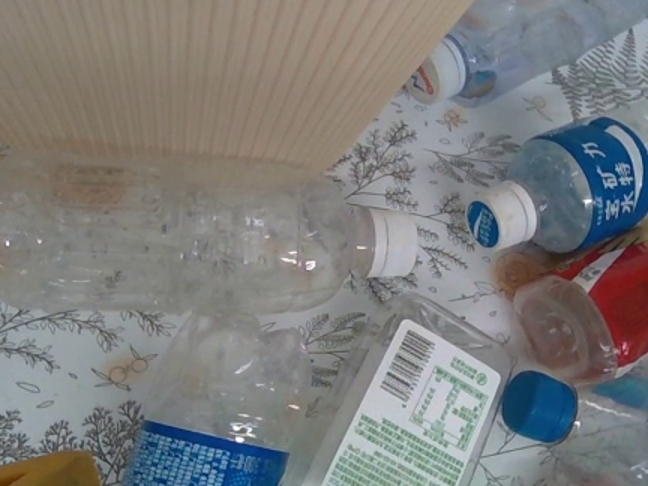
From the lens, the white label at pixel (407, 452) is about 0.233 m away.
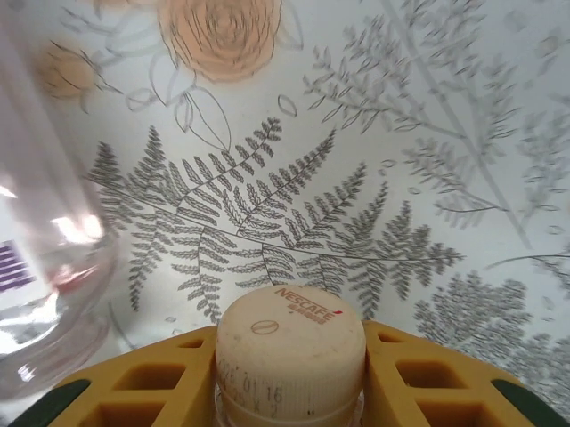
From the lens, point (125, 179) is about 0.133 m away.
